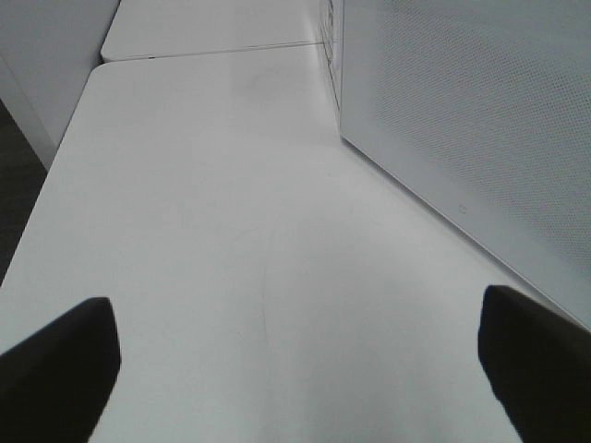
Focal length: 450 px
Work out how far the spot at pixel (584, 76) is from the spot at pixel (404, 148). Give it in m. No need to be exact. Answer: That's roughly 0.19m.
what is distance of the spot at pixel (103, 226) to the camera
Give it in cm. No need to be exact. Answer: Estimated at 48cm.
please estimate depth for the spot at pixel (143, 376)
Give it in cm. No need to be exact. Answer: The camera is 37cm from the spot at pixel (143, 376).
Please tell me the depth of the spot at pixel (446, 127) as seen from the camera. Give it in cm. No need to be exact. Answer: Close to 39cm.
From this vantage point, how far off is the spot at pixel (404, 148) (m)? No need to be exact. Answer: It's about 0.45m away.
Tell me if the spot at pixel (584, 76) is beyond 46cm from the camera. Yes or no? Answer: No.
